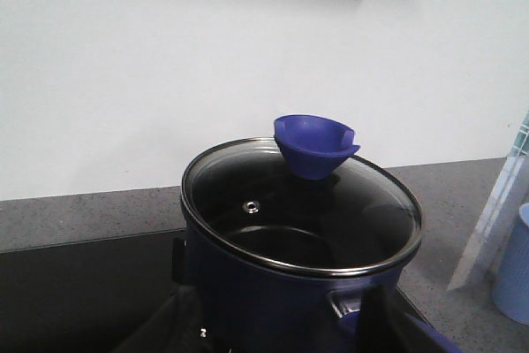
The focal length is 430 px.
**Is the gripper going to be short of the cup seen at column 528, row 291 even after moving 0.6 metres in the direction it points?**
no

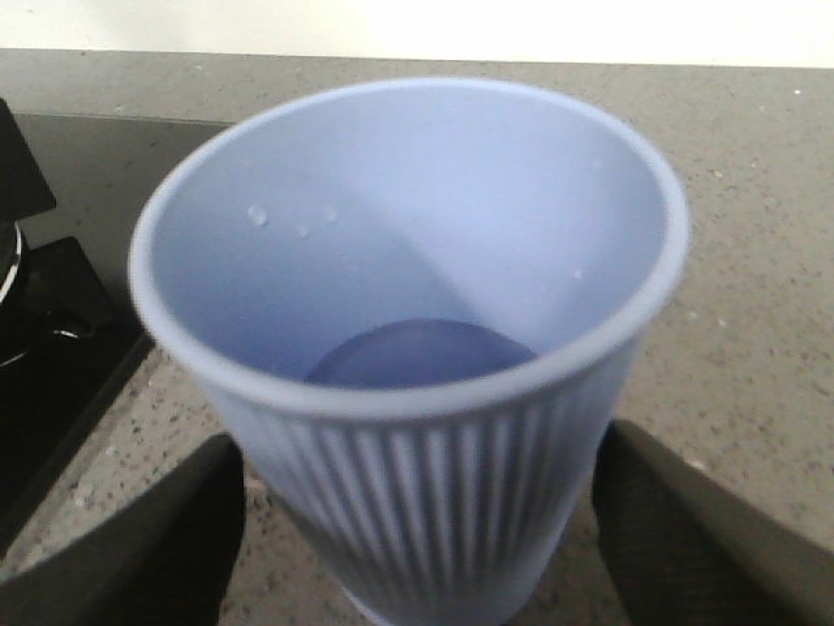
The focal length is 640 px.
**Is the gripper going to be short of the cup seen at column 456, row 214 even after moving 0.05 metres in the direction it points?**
no

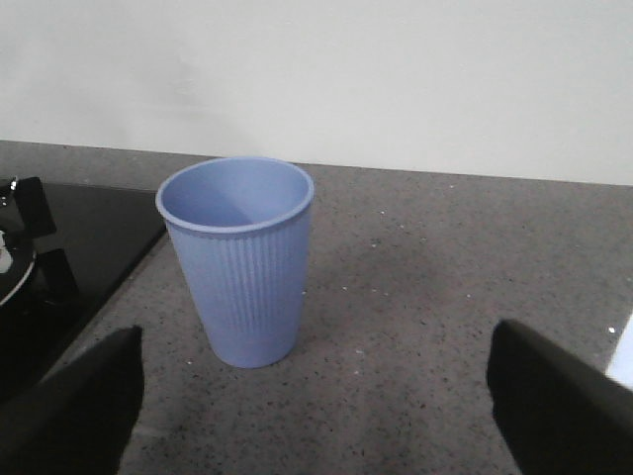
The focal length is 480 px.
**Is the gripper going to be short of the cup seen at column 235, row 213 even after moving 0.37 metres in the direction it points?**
no

